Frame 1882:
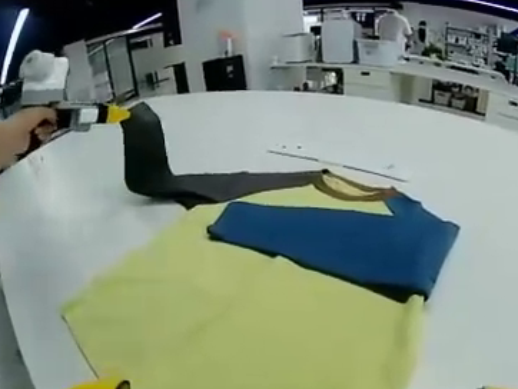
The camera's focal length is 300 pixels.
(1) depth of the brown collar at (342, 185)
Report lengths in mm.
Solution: 460 millimeters
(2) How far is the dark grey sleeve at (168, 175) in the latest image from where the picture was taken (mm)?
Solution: 518 millimeters
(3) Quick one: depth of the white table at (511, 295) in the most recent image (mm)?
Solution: 227 millimeters
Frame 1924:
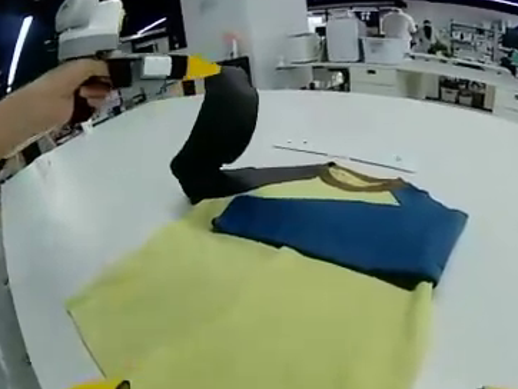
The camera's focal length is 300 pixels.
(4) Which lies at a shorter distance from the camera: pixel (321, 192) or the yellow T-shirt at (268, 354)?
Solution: The yellow T-shirt at (268, 354)
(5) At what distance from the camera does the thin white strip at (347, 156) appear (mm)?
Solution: 537 millimeters
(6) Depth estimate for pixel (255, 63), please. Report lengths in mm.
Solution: 2756 millimeters
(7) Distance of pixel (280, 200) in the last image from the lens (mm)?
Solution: 420 millimeters
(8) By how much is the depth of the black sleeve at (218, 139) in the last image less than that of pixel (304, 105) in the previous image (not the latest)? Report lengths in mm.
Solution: 638 millimeters
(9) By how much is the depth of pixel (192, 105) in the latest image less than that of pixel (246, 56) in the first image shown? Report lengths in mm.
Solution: 1355 millimeters
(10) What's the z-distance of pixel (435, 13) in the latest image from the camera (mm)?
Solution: 4882 millimeters
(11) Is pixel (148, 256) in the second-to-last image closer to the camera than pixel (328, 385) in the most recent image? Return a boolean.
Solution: False
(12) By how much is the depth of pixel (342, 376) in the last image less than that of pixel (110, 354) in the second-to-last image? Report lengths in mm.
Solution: 59 millimeters
